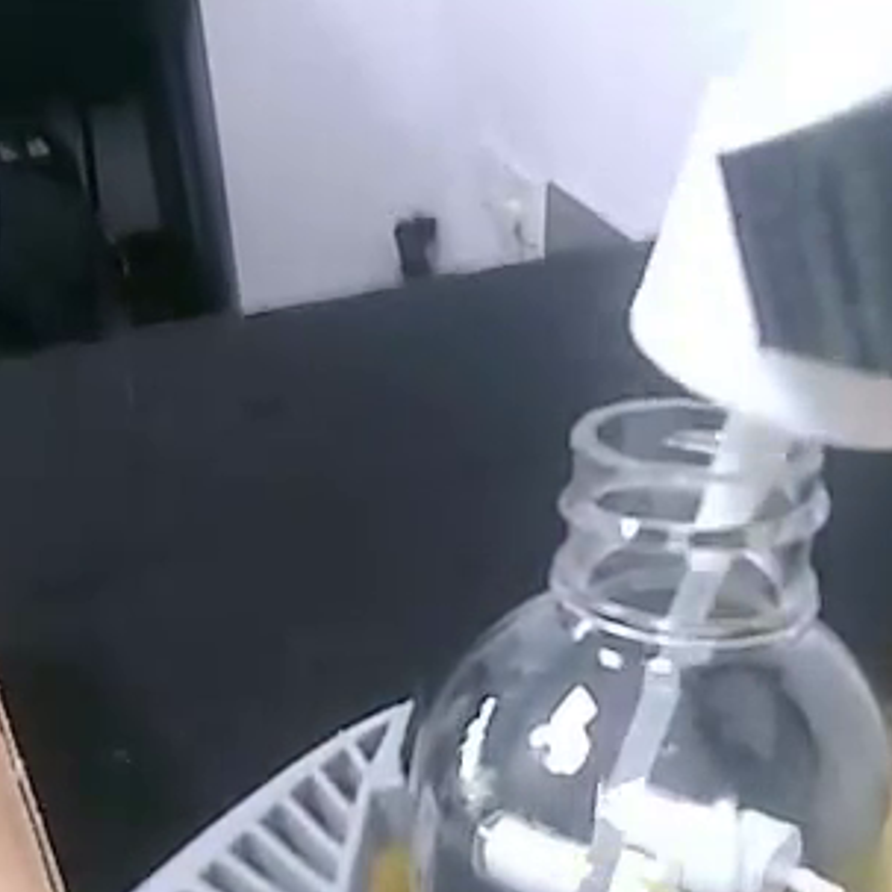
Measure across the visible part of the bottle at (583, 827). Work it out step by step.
Real size ≈ 3.8 cm
Opposite edges: (412, 825), (883, 832)
Size in the image = √((883 − 412)² + (832 − 825)²) = 471 px
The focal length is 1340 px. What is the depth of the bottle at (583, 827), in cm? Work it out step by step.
Distance = focal length × real size ÷ size in the image = 1340 × 3.8 ÷ 471 = 10.8 cm
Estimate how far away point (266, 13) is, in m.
1.539
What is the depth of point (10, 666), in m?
0.341
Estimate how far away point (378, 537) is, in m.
0.393
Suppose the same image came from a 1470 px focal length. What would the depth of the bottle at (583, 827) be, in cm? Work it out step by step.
Distance = focal length × real size ÷ size in the image = 1470 × 3.8 ÷ 471 = 11.9 cm
